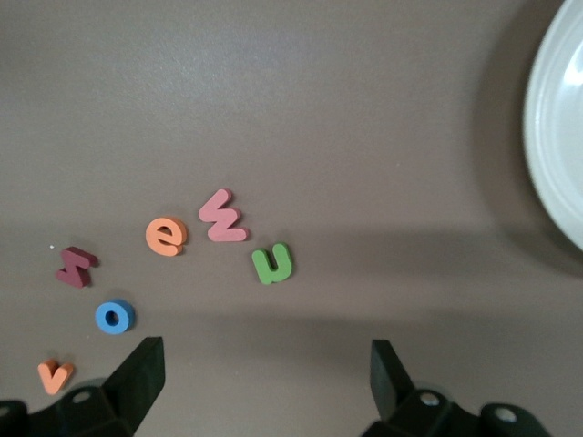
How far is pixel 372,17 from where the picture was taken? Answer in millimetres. 207 mm
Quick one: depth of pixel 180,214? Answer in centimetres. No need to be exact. 24 cm
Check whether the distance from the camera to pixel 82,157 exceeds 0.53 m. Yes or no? No
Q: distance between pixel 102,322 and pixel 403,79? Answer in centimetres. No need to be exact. 26 cm
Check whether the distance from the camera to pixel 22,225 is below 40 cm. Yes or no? Yes
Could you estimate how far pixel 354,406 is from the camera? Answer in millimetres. 253 mm
